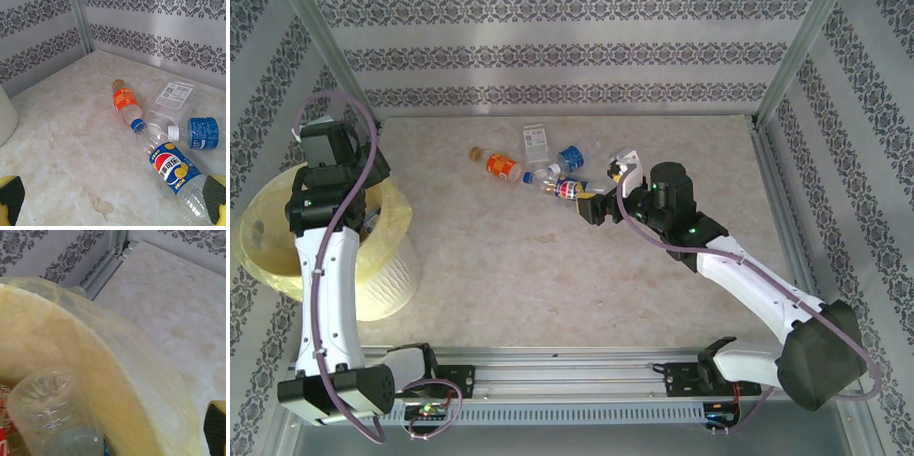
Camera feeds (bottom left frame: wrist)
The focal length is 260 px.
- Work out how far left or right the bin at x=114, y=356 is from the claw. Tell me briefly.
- Close to 0.010 metres to the right.
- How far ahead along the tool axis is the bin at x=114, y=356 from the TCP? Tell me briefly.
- 0.051 metres along the approach axis.
